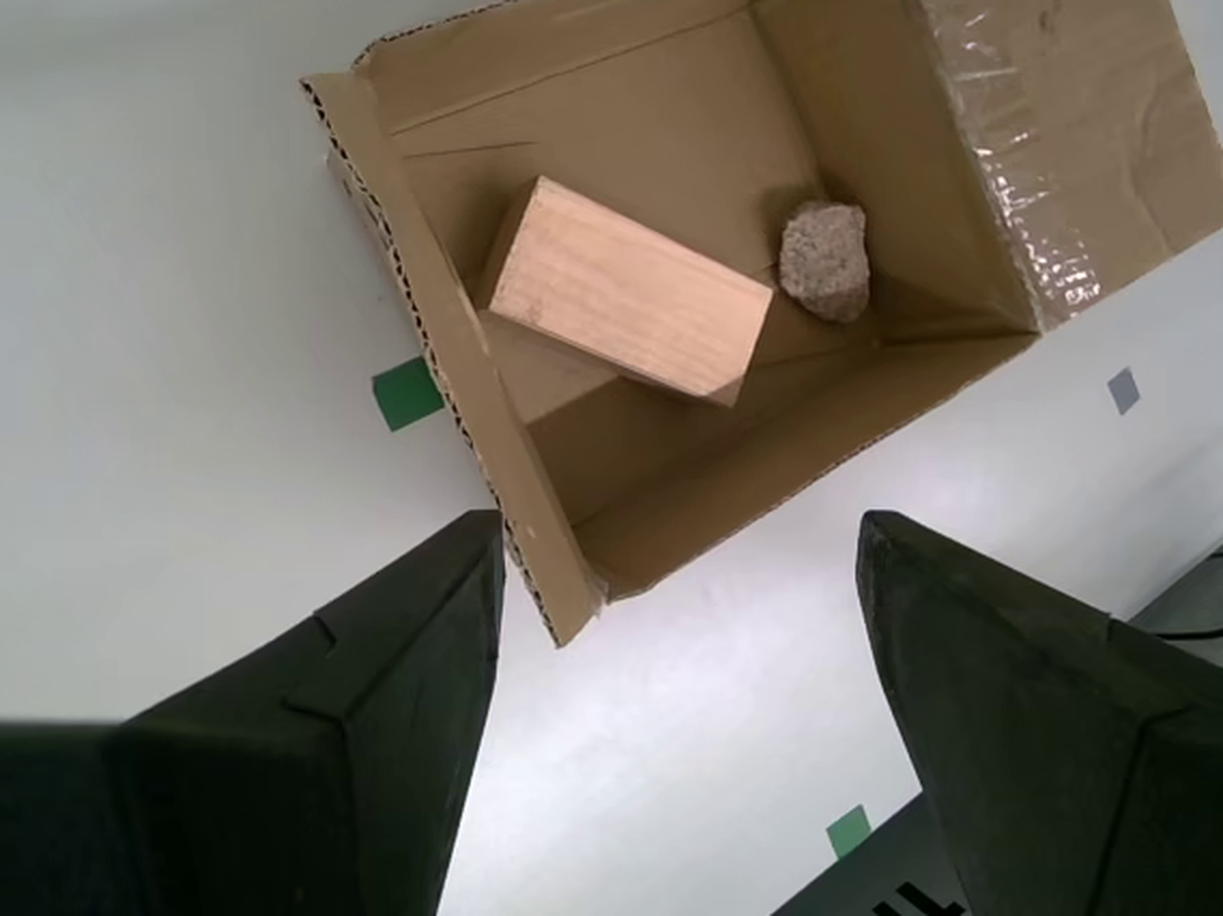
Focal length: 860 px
Operator: Can you estimate how wide the wooden block at <585, 276> actually is?
[1] 6.2 cm [2] 10.3 cm
Robot: 1
Operator: How long is the wooden block at <585, 276> from one end to the other?
[1] 21.2 cm [2] 13.2 cm [3] 34.2 cm
Robot: 2
Operator: For the rock at <824, 261>, is its width over 3.2 cm?
[1] Yes [2] No
Robot: 1
Operator: From the camera, how far is the rock at <824, 261>?
[1] 44.7 cm [2] 83.8 cm [3] 157.0 cm [4] 23.8 cm
Robot: 1
Operator: I need the actual distance from the wooden block at <585, 276> to the rock at <824, 261>, not the on-screen one.
[1] 14.3 cm [2] 6.7 cm
Robot: 1
